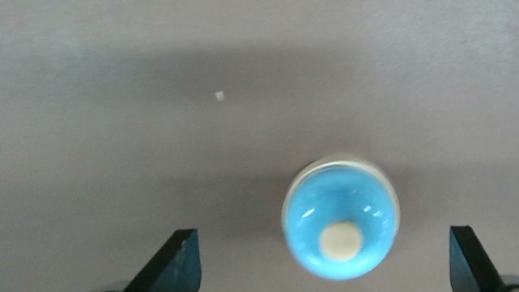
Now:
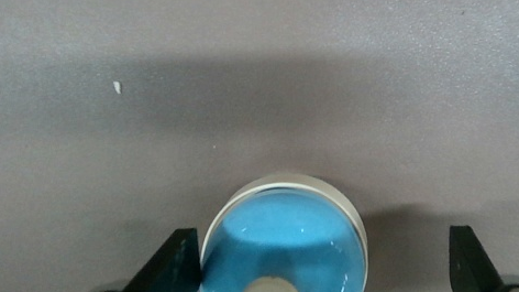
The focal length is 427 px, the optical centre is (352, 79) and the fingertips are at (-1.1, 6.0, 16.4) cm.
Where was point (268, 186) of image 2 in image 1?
[325, 165]
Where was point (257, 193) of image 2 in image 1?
[318, 170]
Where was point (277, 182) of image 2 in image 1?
[331, 162]
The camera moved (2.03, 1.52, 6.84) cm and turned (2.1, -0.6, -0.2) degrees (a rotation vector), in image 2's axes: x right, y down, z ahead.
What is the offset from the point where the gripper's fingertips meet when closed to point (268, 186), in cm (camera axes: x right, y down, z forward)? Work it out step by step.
Match in image 1: (325, 165)
Lens distortion: small
Corrected for the turn = (325, 165) rotated by (-2.1, 0.6, 0.2) degrees = (329, 181)
Disparity in x = 329 − 268 = 61 px
Pixels from centre = 329 − 352 = -23 px
Depth = (focal length × move right − pixels from centre × move ahead) / disparity = (427 × 2.03 − (-23) × 6.84) / 61 = (866.81 − (-157.32)) / 61 = 1024.13 / 61 = 16.8 cm
Right of the camera = (x − centre x) × depth / focal length = (268 − 352) × 16.8 / 427 = -3.3 cm
Down from the camera = (y − centre y) × depth / focal length = (186 − 79) × 16.8 / 427 = 4.2 cm
From the fingertips = (right, down, depth) − fingertips = (-3.3, 4.2, 16.8) − (-1.1, 6.0, 16.4) = (-2.2, -1.8, 0.4) cm
If I closed now, would that point be between the fingertips? maybe
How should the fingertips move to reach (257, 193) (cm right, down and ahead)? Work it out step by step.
Match in image 1: (318, 170)
Lens distortion: small
Corrected for the turn = (318, 170) rotated by (-2.1, 0.6, 0.2) degrees = (322, 186)
Disparity in x = 322 − 257 = 65 px
Pixels from centre = 322 − 352 = -30 px
Depth = (focal length × move right − pixels from centre × move ahead) / disparity = (427 × 2.03 − (-30) × 6.84) / 65 = (866.81 − (-205.2)) / 65 = 1072.01 / 65 = 16.5 cm
Right of the camera = (x − centre x) × depth / focal length = (257 − 352) × 16.5 / 427 = -3.7 cm
Down from the camera = (y − centre y) × depth / focal length = (193 − 79) × 16.5 / 427 = 4.4 cm
From the fingertips = (right, down, depth) − fingertips = (-3.7, 4.4, 16.5) − (-1.1, 6.0, 16.4) = (-2.6, -1.6, 0.1) cm
If I closed now, would that point be between the fingertips? maybe
